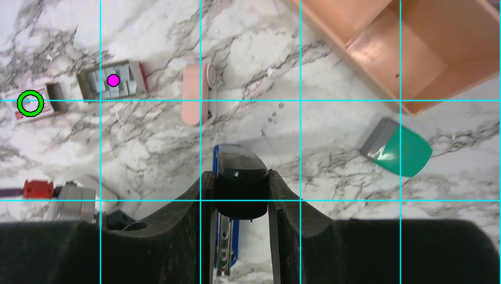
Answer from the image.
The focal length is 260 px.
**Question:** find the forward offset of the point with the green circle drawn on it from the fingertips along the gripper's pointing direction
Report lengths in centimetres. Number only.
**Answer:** 16.1

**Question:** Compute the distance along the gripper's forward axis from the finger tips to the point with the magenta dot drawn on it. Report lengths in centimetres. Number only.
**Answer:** 16.4

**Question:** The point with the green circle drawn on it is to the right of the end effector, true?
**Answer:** No.

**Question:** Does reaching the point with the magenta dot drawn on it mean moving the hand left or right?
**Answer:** left

